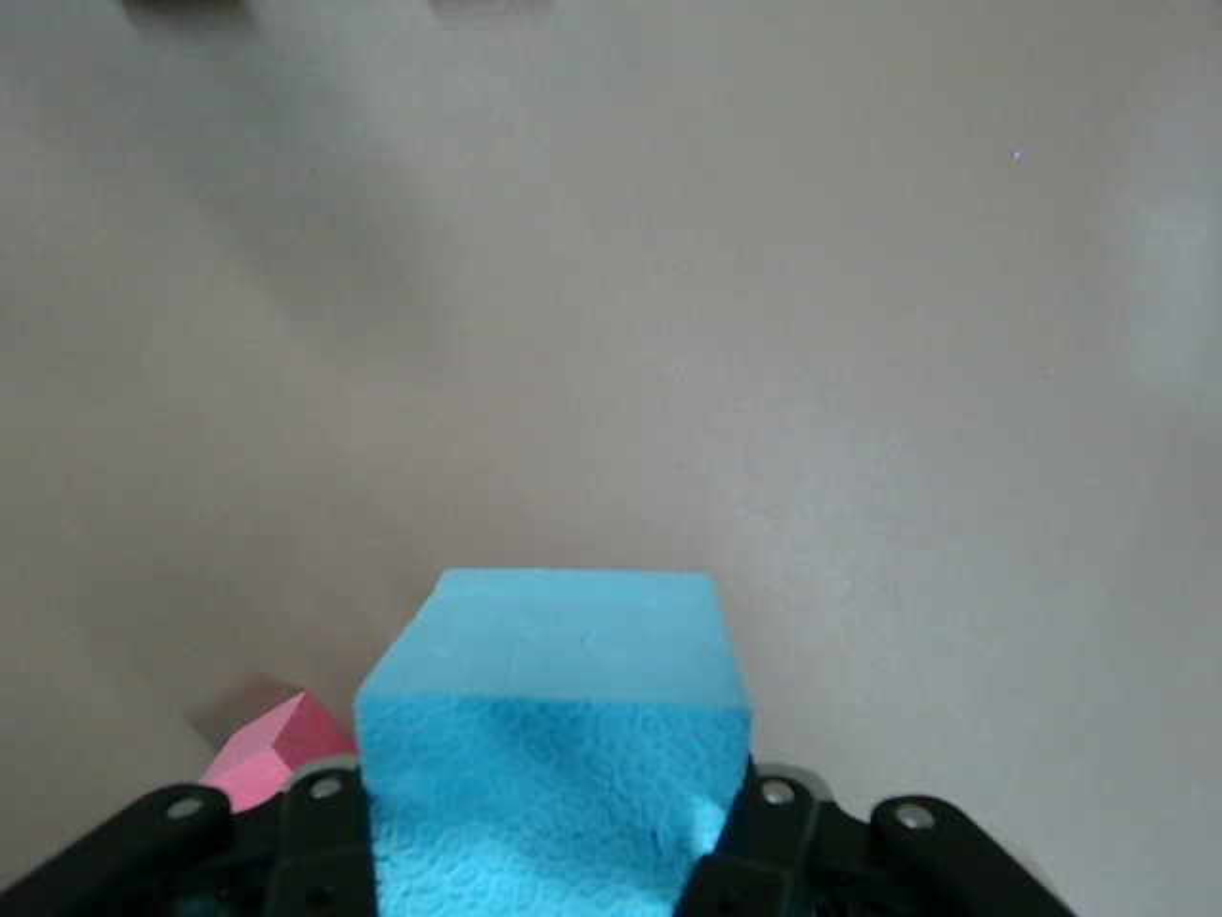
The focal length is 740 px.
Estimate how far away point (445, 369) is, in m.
0.423
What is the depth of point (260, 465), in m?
0.430
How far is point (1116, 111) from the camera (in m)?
0.412
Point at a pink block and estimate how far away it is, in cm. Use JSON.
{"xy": [291, 736], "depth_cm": 43.8}
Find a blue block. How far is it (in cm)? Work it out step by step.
Position in the image: (554, 725)
Opposite edges: (358, 743), (747, 743)
Apparent size = 747 - 358 = 389 px
Real size: about 5.6 cm
Distance from the camera = focal length * real size / apparent size = 740 * 5.6 / 389 = 10.7 cm
